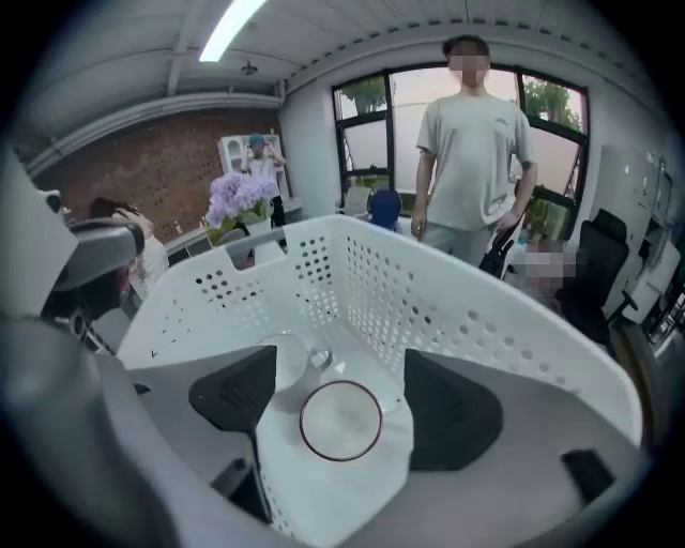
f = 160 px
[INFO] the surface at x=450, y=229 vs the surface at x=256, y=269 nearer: The surface at x=256, y=269.
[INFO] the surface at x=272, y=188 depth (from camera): 26.3 cm.
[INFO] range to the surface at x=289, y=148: 250.4 cm.
